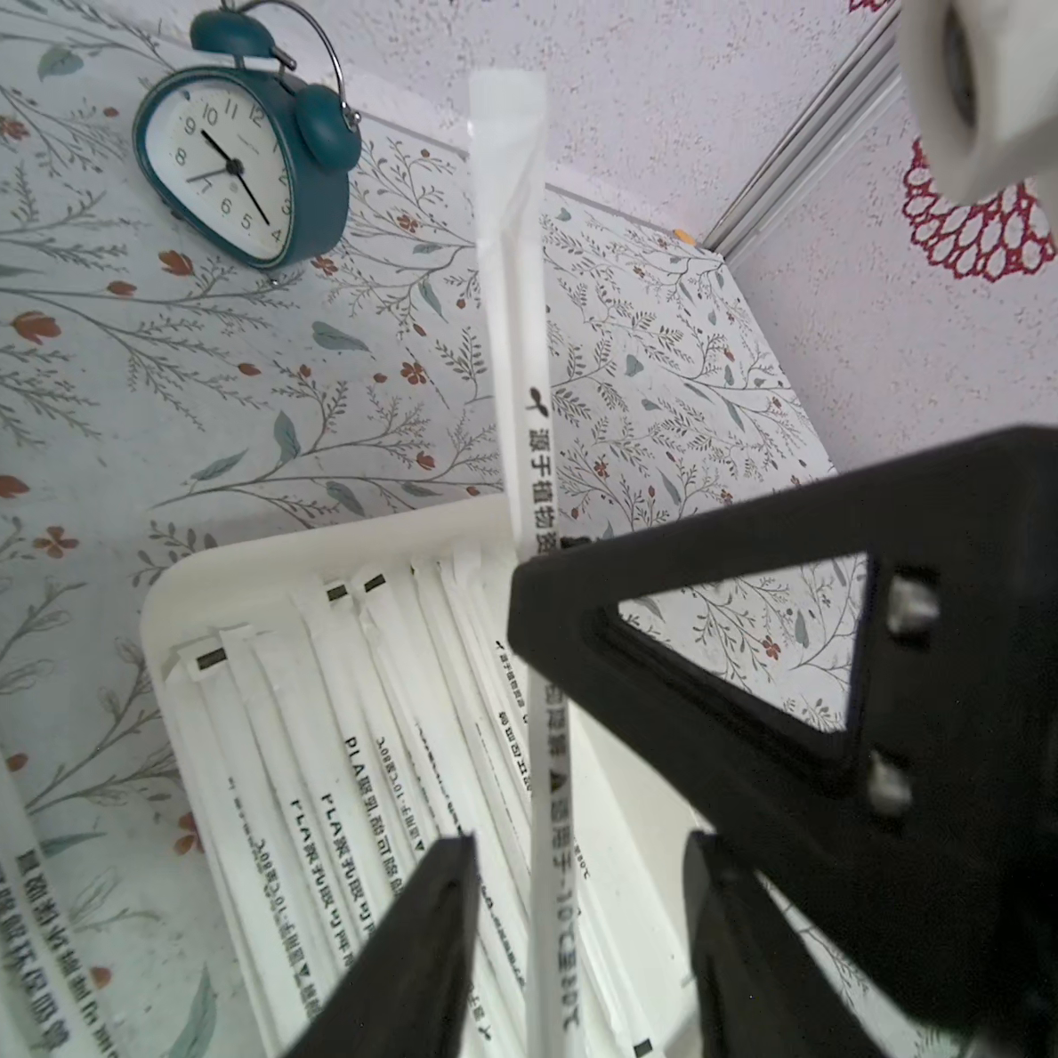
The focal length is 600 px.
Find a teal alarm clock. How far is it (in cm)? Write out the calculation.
Pixel: (243, 139)
Opposite edges: (145, 176), (345, 102)
Size in the image = √((345 - 145)² + (176 - 102)²) = 213 px
Physical size ≈ 10.5 cm
Depth = focal length × physical size / size in the image = 600 × 10.5 / 213 = 29.6 cm
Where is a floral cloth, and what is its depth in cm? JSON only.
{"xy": [77, 402], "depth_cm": 24.2}
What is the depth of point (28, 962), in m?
0.17
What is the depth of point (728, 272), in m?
0.73
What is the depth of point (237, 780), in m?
0.21
